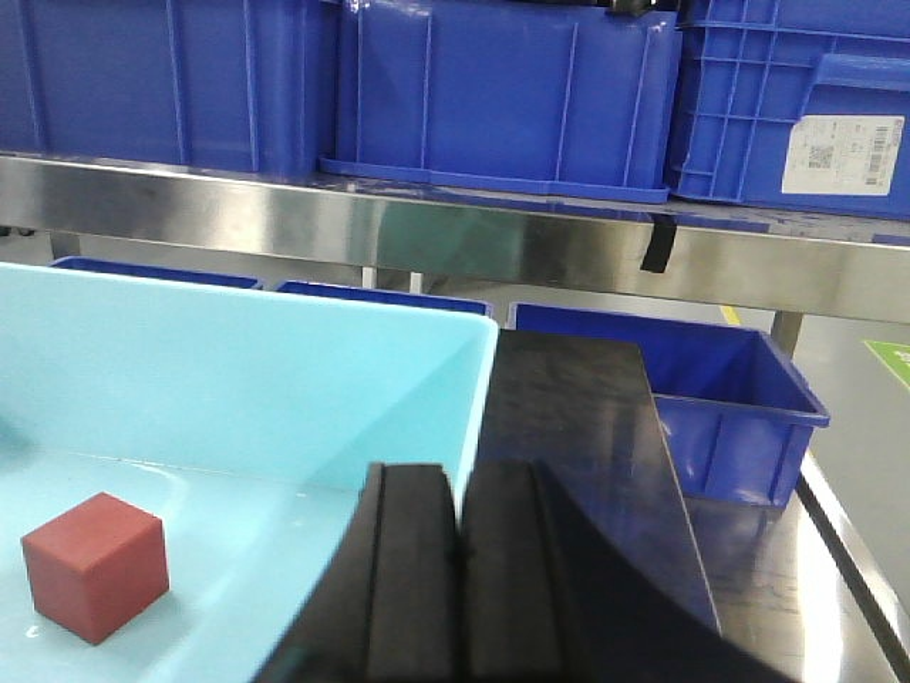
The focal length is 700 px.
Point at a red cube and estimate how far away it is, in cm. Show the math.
Pixel: (95, 565)
Edge pixels: (67, 511), (131, 619)
Size in pixels = √((131 - 67)² + (619 - 511)²) = 126 px
Actual size ≈ 4.7 cm
Distance from the camera = focal length × actual size / size in pixels = 700 × 4.7 / 126 = 26.1 cm
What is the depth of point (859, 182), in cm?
68.6
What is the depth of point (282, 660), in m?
0.071
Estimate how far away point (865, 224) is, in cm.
64.7
